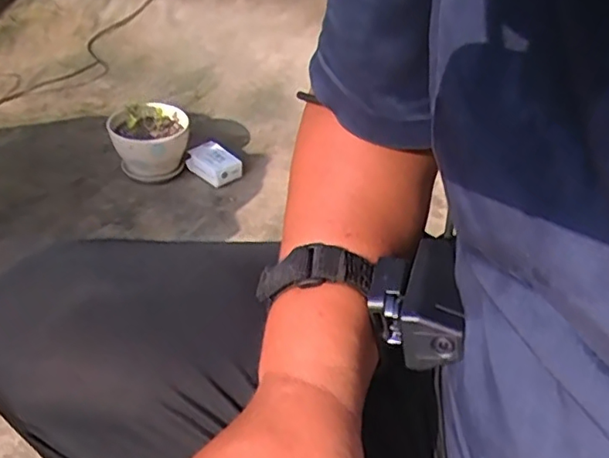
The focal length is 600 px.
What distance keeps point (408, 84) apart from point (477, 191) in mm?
97

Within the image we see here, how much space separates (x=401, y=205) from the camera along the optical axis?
0.34m

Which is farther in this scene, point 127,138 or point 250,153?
point 250,153

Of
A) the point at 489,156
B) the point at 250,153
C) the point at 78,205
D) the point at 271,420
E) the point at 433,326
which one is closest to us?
the point at 489,156

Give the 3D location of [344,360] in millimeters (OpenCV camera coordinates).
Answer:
(18, 59, 267)

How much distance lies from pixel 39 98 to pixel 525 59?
1459 mm

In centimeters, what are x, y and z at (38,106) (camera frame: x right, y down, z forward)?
(-64.2, -29.6, 143.6)

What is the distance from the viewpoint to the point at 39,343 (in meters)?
0.34

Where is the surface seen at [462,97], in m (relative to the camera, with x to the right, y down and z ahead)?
(0.058, -0.048, 0.218)

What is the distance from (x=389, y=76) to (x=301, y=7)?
1.46 metres

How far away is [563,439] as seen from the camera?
218 mm

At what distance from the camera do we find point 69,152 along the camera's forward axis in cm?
124.9

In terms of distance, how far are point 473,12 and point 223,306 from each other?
0.699ft

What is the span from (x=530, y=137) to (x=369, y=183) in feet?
0.44

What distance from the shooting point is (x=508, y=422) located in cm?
23.8

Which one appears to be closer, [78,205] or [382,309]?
[382,309]

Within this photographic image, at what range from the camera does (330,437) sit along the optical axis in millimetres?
236

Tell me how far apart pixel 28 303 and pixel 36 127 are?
3.673 feet

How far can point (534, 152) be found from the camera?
202 millimetres

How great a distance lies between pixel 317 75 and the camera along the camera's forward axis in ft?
1.18

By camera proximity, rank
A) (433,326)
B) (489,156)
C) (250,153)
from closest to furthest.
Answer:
(489,156) → (433,326) → (250,153)

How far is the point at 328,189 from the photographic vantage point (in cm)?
33.6

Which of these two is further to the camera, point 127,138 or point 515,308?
point 127,138
